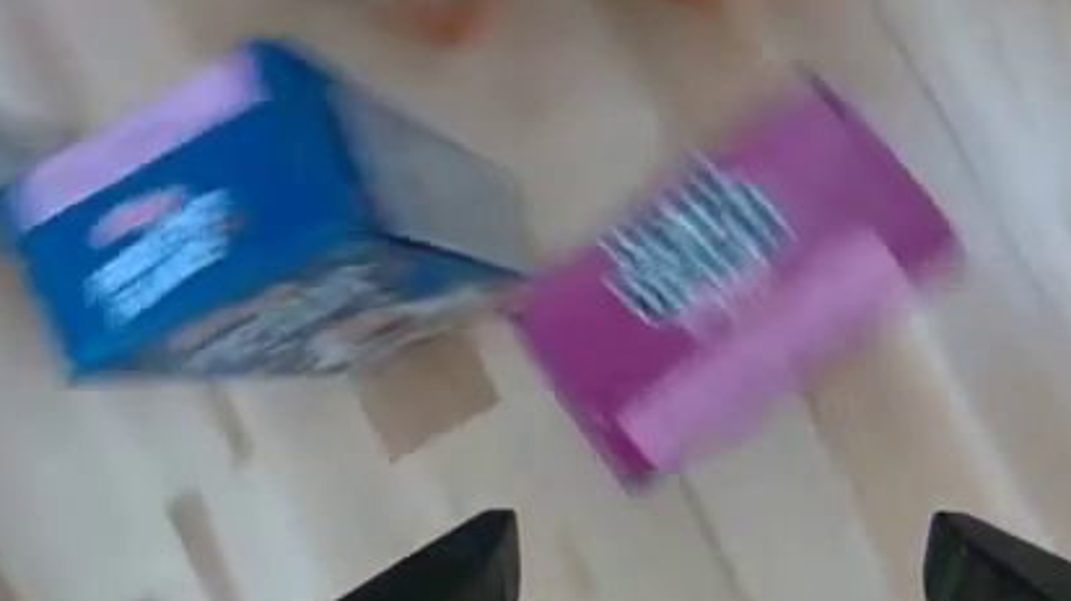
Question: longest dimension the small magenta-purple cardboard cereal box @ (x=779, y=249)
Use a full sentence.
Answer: Along its longest axis, the small magenta-purple cardboard cereal box @ (x=779, y=249) measures 7.0 cm.

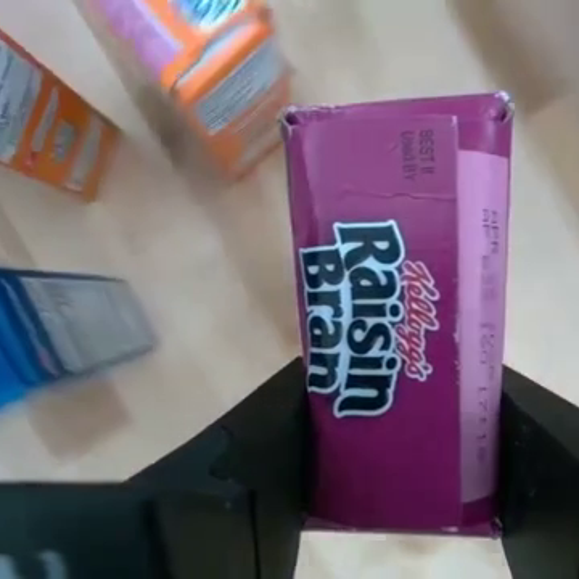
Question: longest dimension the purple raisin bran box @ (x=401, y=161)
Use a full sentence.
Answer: Along its longest axis, the purple raisin bran box @ (x=401, y=161) measures 6.7 cm.

